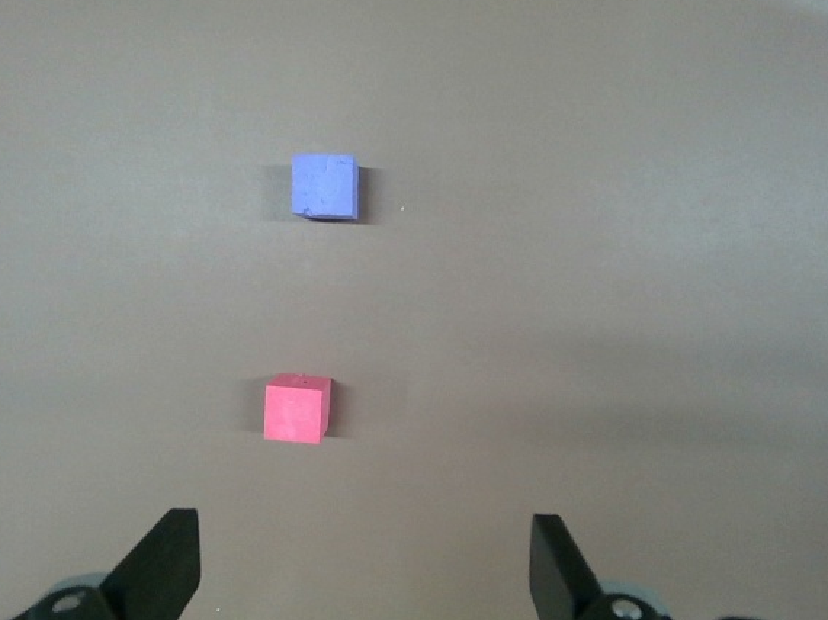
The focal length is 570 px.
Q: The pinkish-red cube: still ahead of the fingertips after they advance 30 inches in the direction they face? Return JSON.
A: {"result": false}
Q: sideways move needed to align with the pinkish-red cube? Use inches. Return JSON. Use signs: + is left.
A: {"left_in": 3.9}
